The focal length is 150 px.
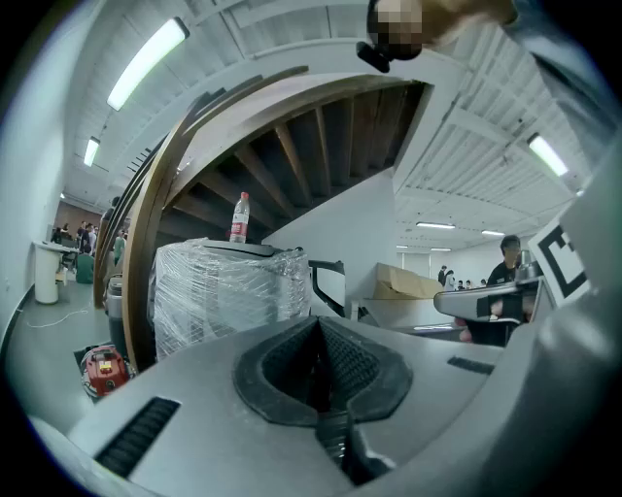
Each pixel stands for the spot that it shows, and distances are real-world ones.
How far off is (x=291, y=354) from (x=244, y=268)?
391mm

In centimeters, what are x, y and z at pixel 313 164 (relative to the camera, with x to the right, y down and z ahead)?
(0.1, -72.6, 119.3)

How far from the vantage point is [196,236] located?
3.545ft

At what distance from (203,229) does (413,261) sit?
5.40 metres

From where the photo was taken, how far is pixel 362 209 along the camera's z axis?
1.75m

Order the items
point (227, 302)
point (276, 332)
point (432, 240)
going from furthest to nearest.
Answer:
point (432, 240), point (227, 302), point (276, 332)

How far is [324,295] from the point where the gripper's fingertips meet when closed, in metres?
1.11

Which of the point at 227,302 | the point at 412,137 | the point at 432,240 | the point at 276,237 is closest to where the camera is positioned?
the point at 227,302

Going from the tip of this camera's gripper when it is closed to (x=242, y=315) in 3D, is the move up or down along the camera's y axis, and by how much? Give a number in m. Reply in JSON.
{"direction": "down", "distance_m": 0.156}

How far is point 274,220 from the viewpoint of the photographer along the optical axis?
70.44 inches

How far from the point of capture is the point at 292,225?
181.1 cm

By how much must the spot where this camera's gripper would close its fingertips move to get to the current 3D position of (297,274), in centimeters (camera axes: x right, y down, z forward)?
(-6.4, 4.7, 41.6)

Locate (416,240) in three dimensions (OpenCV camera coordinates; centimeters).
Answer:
(325.0, -20.7, 407.5)

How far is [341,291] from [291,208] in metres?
1.09

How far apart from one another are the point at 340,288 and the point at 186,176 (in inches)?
56.01

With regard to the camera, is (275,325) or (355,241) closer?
(275,325)

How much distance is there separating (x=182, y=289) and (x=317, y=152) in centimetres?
120.6

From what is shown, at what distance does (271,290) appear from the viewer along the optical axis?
43.0 centimetres

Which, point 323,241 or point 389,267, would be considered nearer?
point 389,267

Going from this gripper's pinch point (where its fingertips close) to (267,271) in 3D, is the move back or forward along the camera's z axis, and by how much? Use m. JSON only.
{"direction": "forward", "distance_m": 0.325}

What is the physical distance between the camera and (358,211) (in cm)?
174.8

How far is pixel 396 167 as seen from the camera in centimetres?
164.5

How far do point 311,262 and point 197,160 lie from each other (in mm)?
1118

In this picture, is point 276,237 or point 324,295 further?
point 276,237

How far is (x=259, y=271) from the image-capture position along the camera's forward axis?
42.6 centimetres

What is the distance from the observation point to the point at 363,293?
64.35 inches

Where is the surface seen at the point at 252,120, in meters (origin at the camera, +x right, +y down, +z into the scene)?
(-0.353, -0.731, 0.657)
